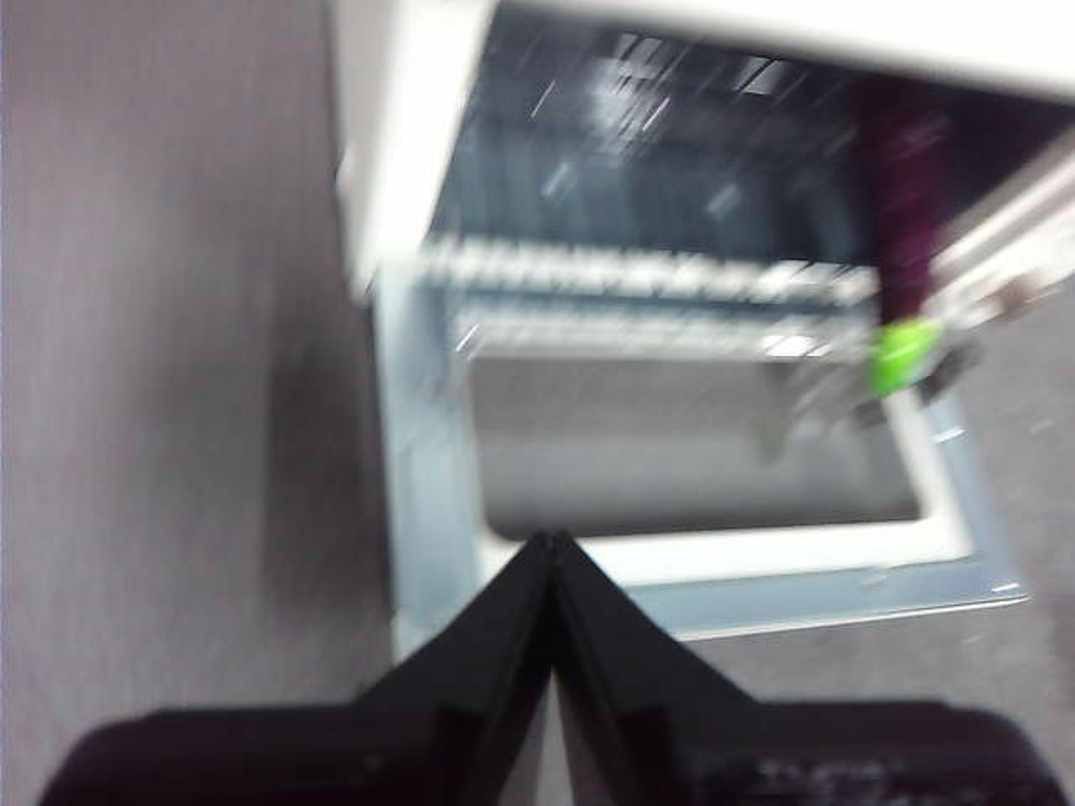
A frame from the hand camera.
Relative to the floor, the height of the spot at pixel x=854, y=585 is 2 inches.
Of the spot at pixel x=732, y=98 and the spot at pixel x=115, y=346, the spot at pixel x=732, y=98 is higher.
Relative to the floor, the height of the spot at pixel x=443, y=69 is 6 inches.
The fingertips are 8 inches off the floor.
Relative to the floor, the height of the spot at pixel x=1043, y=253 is 4 inches.
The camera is 13 inches above the floor.
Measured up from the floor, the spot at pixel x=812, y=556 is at 2 inches.
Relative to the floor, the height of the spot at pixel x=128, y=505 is 0 inches.
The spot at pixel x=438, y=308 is 2 inches above the floor.
